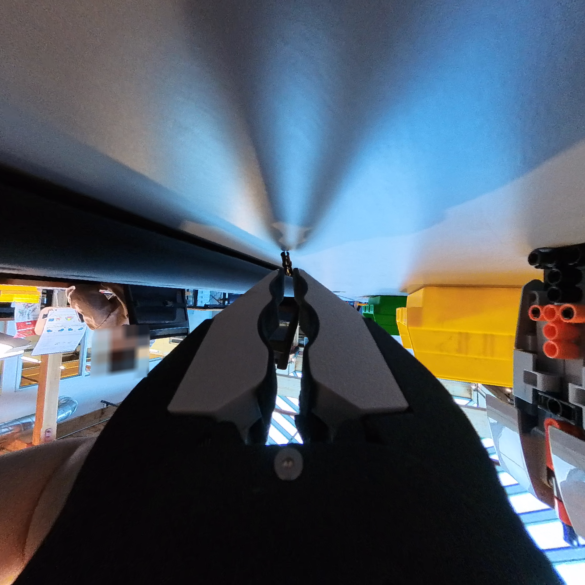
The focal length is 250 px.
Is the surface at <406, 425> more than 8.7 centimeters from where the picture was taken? No.
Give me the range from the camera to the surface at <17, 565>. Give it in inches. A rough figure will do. 9 inches.
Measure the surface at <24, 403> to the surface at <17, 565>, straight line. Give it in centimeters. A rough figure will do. 536 centimeters.
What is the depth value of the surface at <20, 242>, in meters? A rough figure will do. 0.06 meters.
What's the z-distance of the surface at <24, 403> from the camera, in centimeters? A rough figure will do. 372 centimeters.
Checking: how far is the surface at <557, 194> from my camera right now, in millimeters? 61 millimeters.
